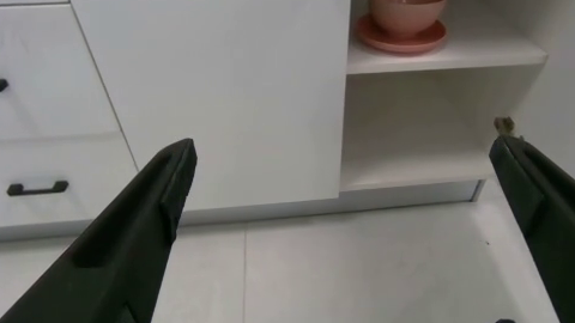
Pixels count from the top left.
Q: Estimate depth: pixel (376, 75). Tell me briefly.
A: About 1103 millimeters from the camera.
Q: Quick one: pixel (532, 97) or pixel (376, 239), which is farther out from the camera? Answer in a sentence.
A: That would be pixel (376, 239).
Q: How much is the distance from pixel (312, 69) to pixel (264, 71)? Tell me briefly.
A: 78 millimeters
